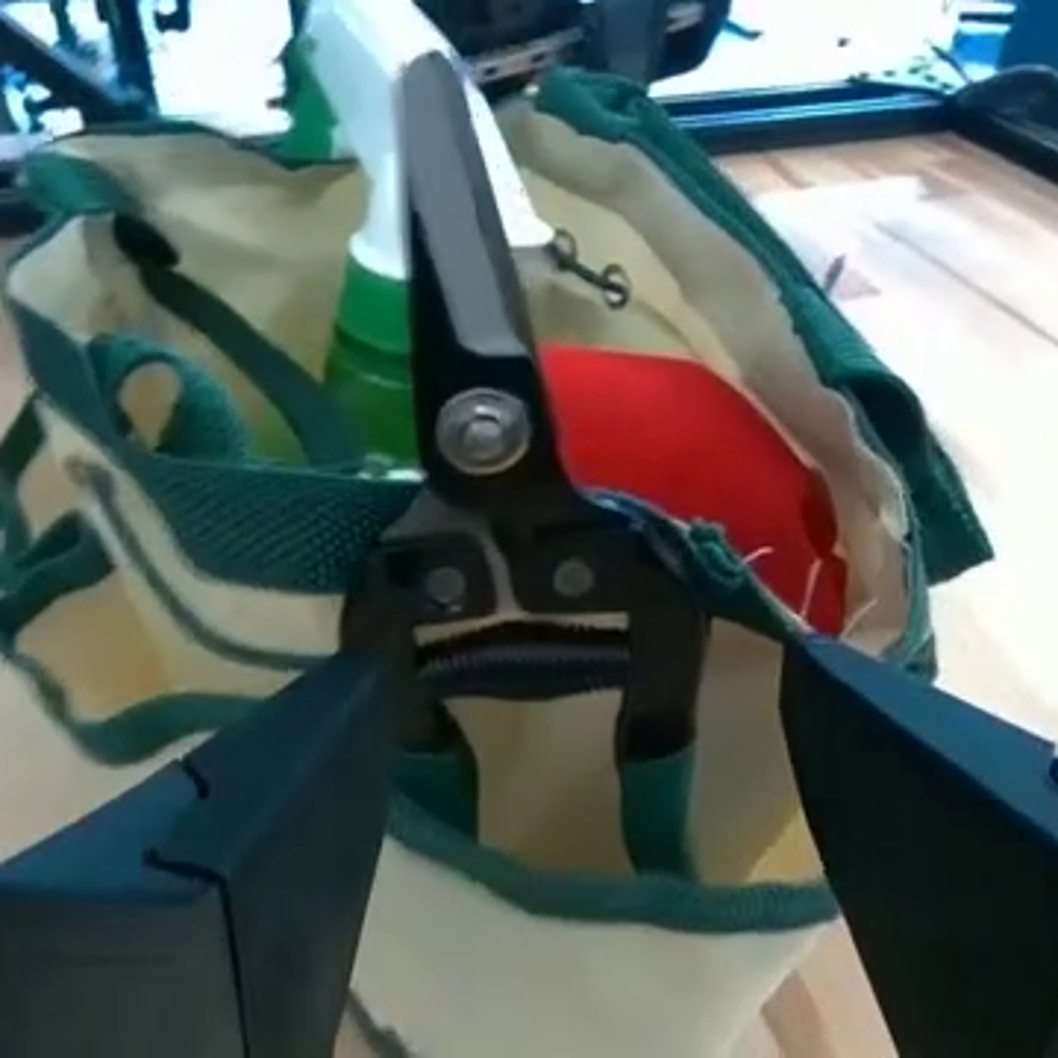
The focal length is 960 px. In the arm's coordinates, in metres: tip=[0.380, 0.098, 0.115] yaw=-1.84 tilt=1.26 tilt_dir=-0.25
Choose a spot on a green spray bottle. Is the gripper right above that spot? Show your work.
Green spray bottle: pixel (365, 310)
Where the gripper would land: (611, 837)
Offset right in the image: about -0.045 m
Offset up in the image: about 0.116 m
Image right, in the arm's axes = (cos(yaw), sin(yaw)) = (cos(-1.84), sin(-1.84)) = (-0.266, -0.964)
Image up, in the arm's axes = (-sin(yaw), cos(yaw)) = (0.964, -0.266)
Move = offset right * image right + offset up * image up = -0.045 * (-0.266, -0.964) + 0.116 * (0.964, -0.266) = (0.124, 0.013) m
Goal = tip + move = (0.380, 0.098) + (0.124, 0.013) = (0.504, 0.111) m
Length of the move = sqrt(0.124^2 + 0.013^2) = 0.125 m
Lined up (within 0.02 m)? 0.125 >= 0.02, so no
